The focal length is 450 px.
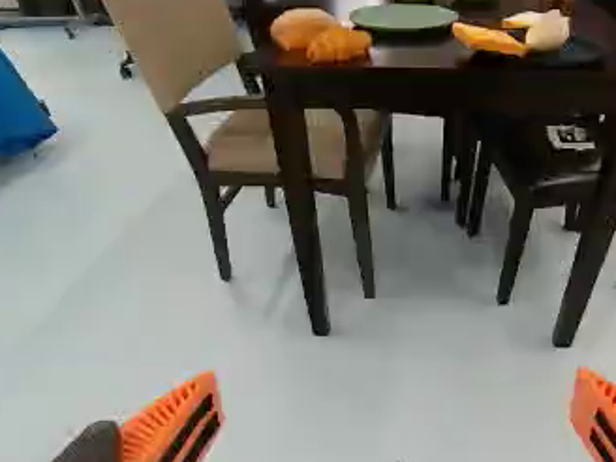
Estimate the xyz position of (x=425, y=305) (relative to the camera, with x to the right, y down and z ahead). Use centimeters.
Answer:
(35.7, 22.3, 131.7)

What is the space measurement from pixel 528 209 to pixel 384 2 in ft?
2.24

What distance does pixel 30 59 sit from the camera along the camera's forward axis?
4113 mm

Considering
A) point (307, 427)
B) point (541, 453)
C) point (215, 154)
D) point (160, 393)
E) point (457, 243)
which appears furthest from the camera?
point (457, 243)

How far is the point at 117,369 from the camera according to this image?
4.258 ft

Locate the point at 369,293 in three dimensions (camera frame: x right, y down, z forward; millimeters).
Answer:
(187, 191, 1355)

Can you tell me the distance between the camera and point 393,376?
112.3cm

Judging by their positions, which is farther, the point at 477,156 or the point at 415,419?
the point at 477,156

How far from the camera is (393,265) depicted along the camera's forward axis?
1.48 m

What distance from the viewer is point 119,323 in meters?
1.45

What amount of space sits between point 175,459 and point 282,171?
851 millimetres

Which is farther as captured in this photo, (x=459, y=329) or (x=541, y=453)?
(x=459, y=329)

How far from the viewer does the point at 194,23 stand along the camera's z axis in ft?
4.27

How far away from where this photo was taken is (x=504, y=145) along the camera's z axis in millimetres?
1150

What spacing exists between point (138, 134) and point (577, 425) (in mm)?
2742

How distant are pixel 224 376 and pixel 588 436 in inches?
45.69

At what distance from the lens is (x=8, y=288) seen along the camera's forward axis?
5.499 ft
